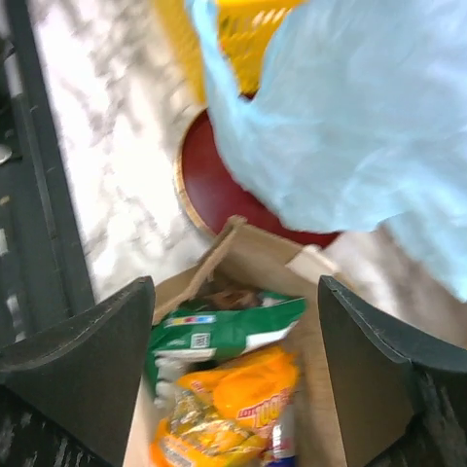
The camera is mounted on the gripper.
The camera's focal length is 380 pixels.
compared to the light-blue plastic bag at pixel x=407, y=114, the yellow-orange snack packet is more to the left in this shot.
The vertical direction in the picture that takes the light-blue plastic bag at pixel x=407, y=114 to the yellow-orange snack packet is down.
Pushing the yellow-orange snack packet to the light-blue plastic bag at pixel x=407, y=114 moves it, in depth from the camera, closer
